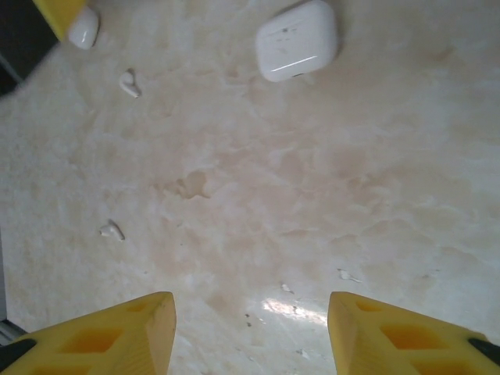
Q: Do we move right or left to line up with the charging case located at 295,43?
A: Right
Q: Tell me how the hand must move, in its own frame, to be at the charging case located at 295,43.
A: Right 1.2 inches, up 2.8 inches, forward 6.4 inches
